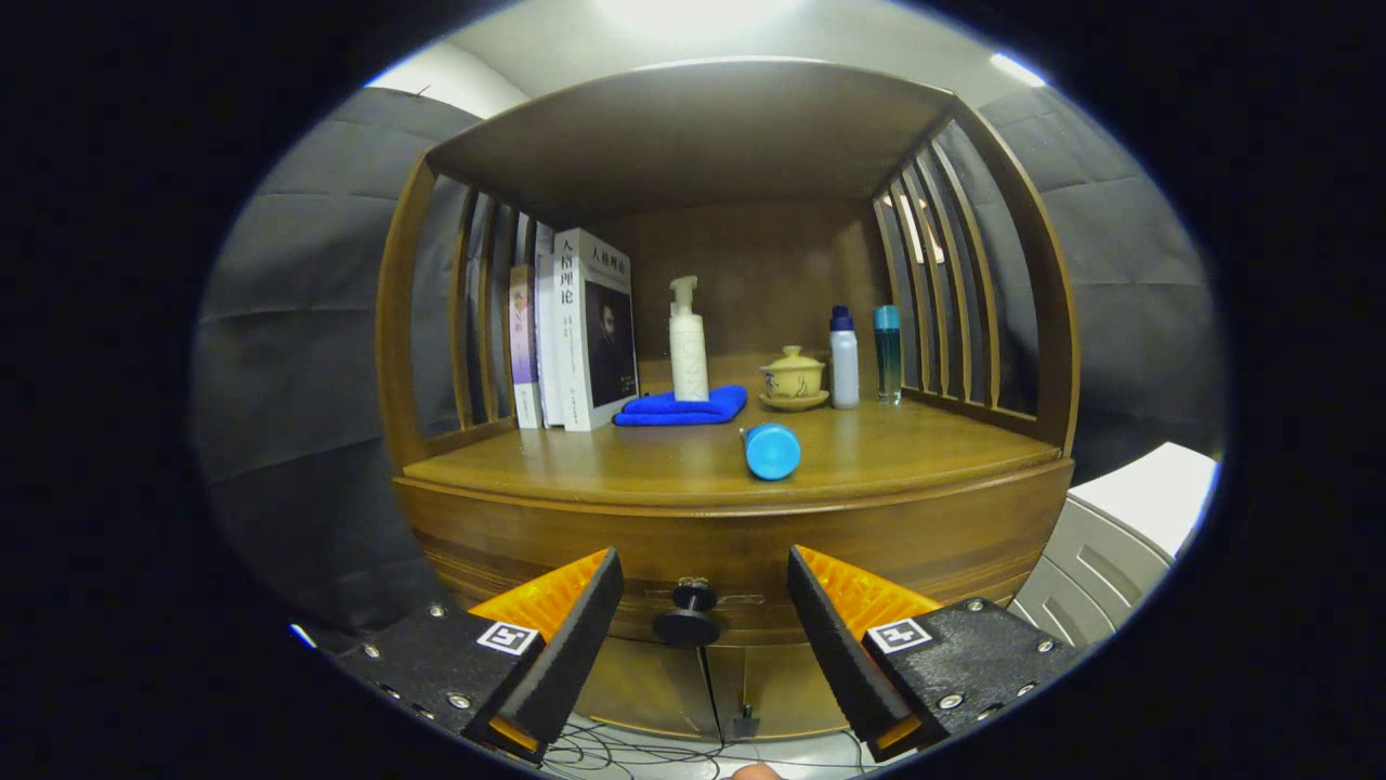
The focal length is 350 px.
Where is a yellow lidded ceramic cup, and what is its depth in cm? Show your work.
Location: (793, 378)
Edge pixels: (763, 379), (822, 379)
Size in pixels = 822 − 763 = 59 px
Actual size ≈ 7.0 cm
Depth = focal length × actual size ÷ size in pixels = 350 × 7.0 ÷ 59 = 41.5 cm
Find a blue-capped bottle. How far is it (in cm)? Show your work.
Location: (771, 452)
Edge pixels: (744, 454), (800, 449)
Size in pixels = √((800 − 744)² + (454 − 449)²) = 56 px
Actual size ≈ 3.2 cm
Depth = focal length × actual size ÷ size in pixels = 350 × 3.2 ÷ 56 = 20.0 cm
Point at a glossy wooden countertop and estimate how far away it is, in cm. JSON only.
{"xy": [607, 465], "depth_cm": 25.5}
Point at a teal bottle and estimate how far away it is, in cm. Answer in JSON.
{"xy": [886, 353], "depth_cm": 41.2}
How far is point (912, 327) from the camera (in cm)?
42.2
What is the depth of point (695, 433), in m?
0.34
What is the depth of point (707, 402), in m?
0.39
